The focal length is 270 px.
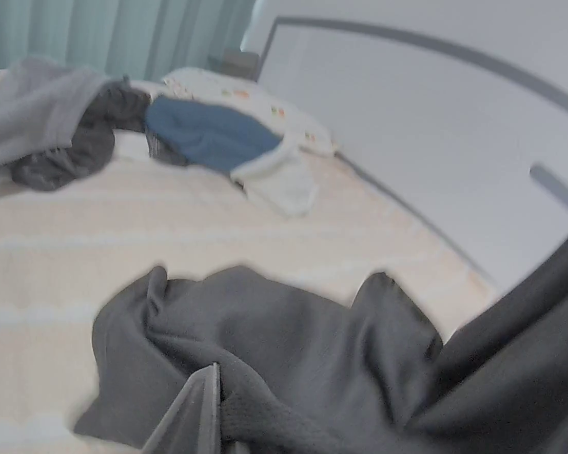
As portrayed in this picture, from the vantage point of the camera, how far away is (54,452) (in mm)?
74

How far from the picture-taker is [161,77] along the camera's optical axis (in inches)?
49.16

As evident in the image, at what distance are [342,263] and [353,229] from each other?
0.131 meters

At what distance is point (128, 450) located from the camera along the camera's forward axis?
0.312ft

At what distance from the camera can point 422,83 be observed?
653 millimetres

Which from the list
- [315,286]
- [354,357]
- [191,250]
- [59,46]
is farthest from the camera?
[59,46]

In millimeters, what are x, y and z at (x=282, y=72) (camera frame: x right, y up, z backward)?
(19, 664, -1068)

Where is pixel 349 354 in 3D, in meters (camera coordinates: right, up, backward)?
(0.057, -0.103, -0.207)

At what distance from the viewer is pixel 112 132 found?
310 millimetres

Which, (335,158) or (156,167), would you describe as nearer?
(156,167)

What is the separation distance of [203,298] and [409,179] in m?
0.681

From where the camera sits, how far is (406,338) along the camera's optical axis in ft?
0.836

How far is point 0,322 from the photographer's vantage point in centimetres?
10.2

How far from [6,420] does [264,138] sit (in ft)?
1.303

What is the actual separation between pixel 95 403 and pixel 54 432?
29 millimetres

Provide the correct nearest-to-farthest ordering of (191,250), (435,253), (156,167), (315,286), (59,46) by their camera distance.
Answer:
(191,250), (315,286), (156,167), (435,253), (59,46)

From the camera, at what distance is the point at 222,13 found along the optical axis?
4.019 ft

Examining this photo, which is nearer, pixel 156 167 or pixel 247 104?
pixel 156 167

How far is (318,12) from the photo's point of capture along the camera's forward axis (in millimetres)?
923

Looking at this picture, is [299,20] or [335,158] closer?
[335,158]

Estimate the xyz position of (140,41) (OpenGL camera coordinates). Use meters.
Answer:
(-0.660, 0.951, -1.038)

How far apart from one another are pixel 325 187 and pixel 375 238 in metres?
0.174

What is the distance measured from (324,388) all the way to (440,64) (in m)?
0.793
